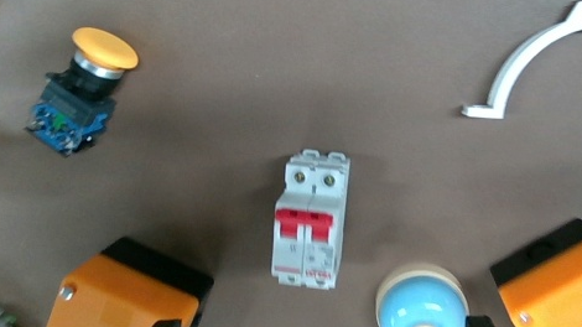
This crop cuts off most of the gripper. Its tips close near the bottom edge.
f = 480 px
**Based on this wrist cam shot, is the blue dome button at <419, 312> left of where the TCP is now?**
No.

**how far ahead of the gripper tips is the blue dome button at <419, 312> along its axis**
To be level with the blue dome button at <419, 312>, the gripper must still advance 13.2 cm.

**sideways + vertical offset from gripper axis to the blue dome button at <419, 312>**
The in-plane displacement from the gripper axis to the blue dome button at <419, 312> amounts to 5.2 cm right and 5.8 cm down.

